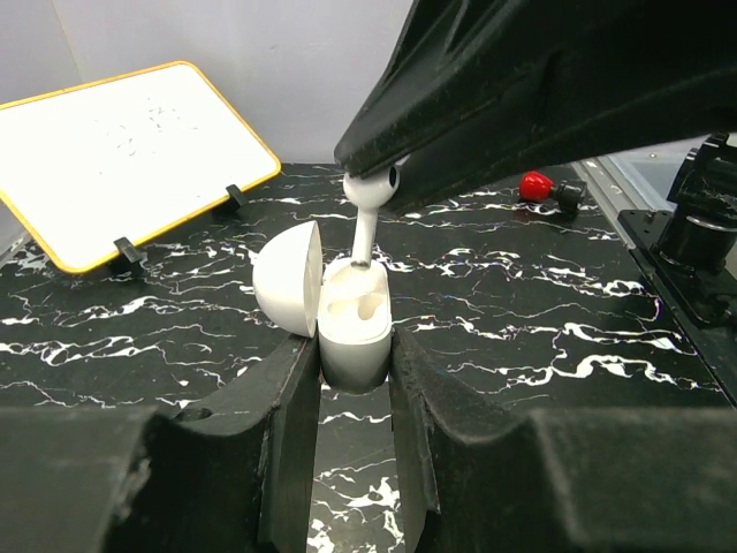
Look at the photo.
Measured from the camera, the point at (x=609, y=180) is 25.2 inches away.
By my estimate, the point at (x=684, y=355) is 15.5 inches from the camera.
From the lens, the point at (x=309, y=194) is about 24.1 inches away.
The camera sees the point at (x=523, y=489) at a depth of 1.3 inches.
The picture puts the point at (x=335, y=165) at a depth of 26.7 inches.
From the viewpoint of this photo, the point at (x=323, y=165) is 26.7 inches away.
